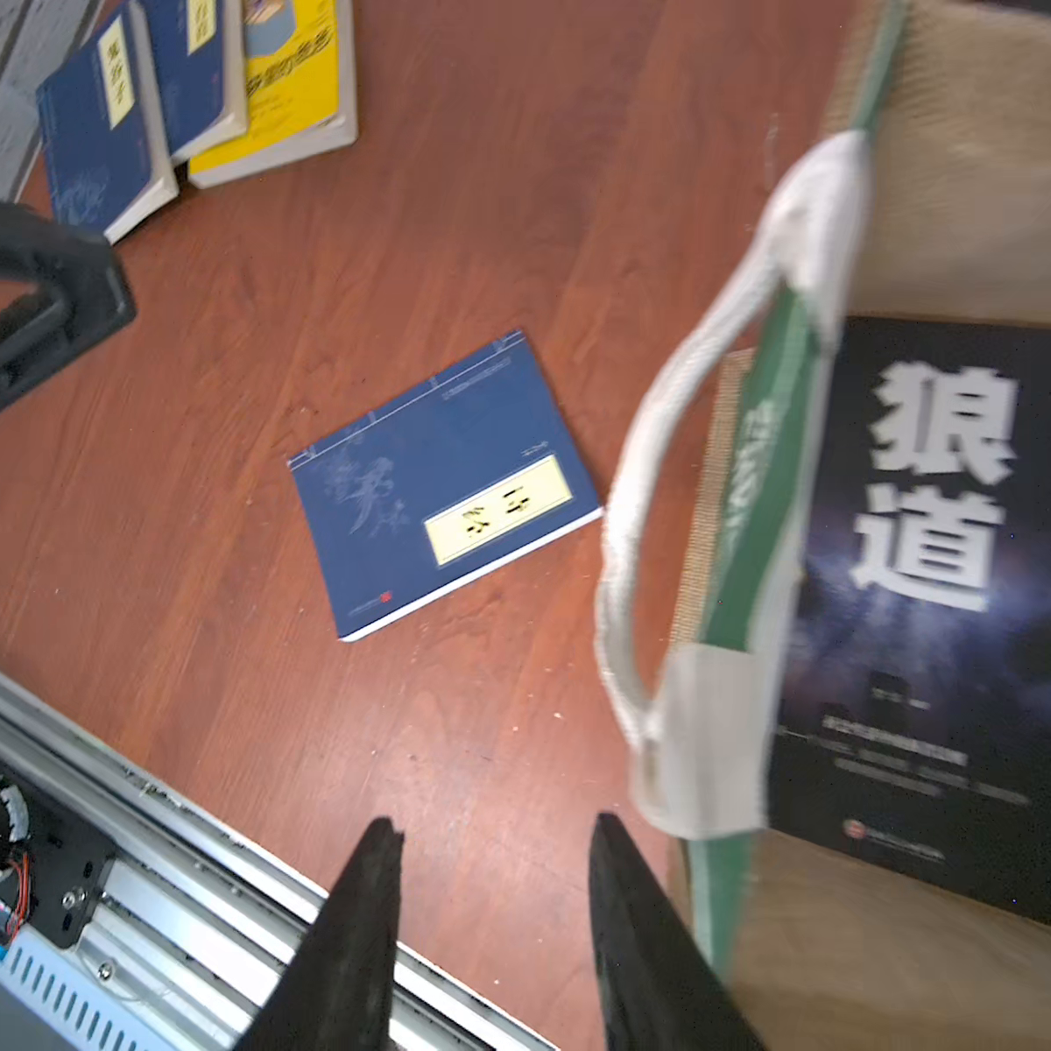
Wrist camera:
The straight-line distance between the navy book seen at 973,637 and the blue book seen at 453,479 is 280 mm.
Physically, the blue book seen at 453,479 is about 185 mm in length.
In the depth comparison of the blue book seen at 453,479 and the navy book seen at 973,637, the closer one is the navy book.
